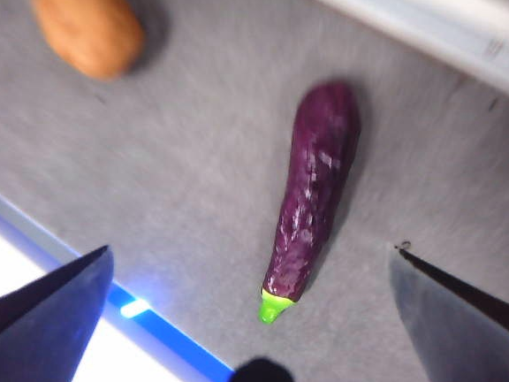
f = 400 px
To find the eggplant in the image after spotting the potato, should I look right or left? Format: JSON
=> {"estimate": "right"}
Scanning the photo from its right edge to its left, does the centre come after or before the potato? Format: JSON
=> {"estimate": "before"}
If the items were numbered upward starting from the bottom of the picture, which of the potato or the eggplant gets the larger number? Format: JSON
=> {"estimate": "the potato"}
